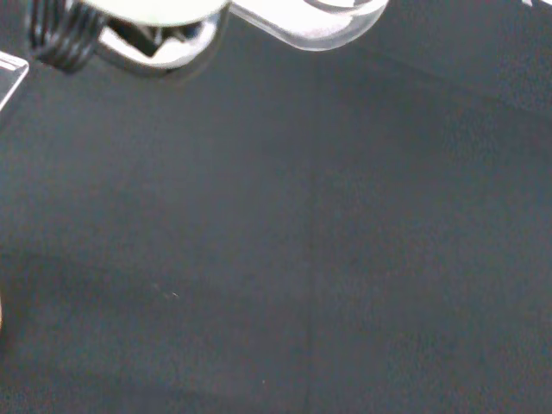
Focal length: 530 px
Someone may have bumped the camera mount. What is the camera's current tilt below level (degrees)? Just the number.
49
